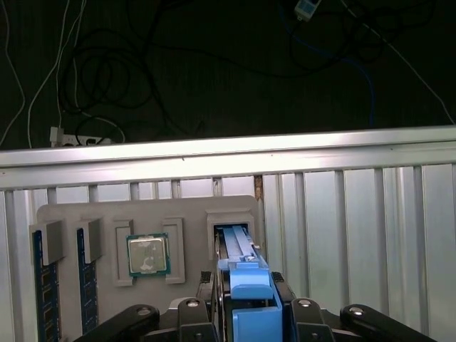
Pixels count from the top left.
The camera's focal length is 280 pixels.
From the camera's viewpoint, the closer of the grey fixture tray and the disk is the disk.
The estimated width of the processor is 3.6 cm.
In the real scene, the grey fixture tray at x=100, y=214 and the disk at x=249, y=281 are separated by 19.2 cm, point to point.
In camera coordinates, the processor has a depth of 25.0 cm.
